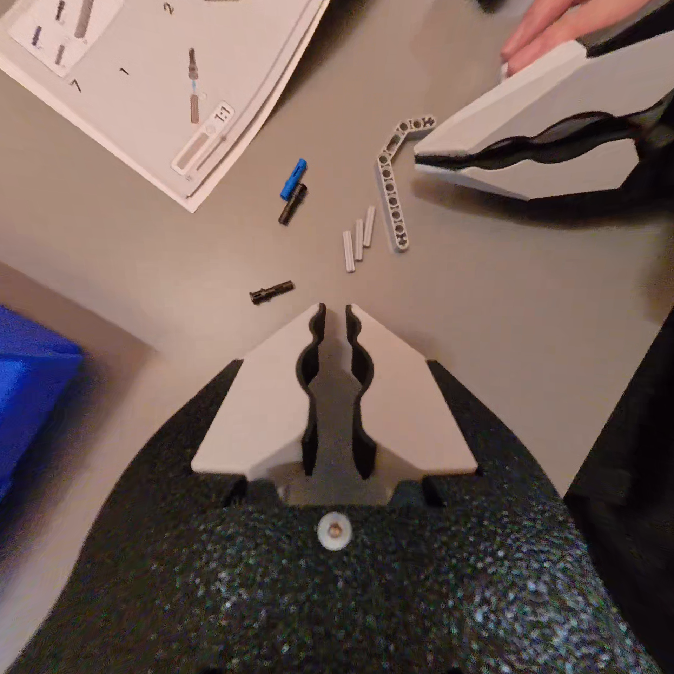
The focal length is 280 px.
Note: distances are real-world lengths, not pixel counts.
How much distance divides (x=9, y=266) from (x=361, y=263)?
0.19 metres

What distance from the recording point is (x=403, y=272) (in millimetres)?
169

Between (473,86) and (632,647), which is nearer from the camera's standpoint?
(632,647)

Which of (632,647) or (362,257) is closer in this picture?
(632,647)

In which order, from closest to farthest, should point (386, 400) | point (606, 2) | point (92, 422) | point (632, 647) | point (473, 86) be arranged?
1. point (632, 647)
2. point (386, 400)
3. point (606, 2)
4. point (92, 422)
5. point (473, 86)

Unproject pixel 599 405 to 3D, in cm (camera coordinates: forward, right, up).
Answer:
(18.1, 16.8, -4.4)

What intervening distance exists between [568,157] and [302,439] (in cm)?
17.0

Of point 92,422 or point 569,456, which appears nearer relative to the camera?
point 92,422

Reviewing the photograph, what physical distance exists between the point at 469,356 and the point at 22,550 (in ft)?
0.87

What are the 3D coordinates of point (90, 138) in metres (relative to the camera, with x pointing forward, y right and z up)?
(0.151, -0.132, 0.106)

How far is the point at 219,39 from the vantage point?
15.0 centimetres

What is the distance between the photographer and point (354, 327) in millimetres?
122

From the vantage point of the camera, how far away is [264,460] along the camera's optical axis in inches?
2.57

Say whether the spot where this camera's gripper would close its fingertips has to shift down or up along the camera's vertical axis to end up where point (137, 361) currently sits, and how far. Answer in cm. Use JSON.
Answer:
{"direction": "down", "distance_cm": 2.8}

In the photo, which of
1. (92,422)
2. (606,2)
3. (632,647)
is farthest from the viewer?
(92,422)

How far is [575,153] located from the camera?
0.13m

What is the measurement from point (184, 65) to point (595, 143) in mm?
207

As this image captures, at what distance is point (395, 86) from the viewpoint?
0.550 feet

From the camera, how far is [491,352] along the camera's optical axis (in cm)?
17.4

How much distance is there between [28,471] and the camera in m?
0.15

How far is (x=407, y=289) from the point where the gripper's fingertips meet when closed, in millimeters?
47

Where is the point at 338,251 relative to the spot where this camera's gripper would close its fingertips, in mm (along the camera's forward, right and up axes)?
(12, 1, 35)

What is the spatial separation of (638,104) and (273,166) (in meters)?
0.16

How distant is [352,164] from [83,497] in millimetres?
237

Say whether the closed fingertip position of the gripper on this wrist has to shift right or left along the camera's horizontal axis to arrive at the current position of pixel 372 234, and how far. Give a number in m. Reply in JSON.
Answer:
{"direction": "right", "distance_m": 0.021}

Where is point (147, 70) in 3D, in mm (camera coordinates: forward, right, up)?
(151, -101, 142)

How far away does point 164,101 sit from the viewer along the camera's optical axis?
0.500 ft
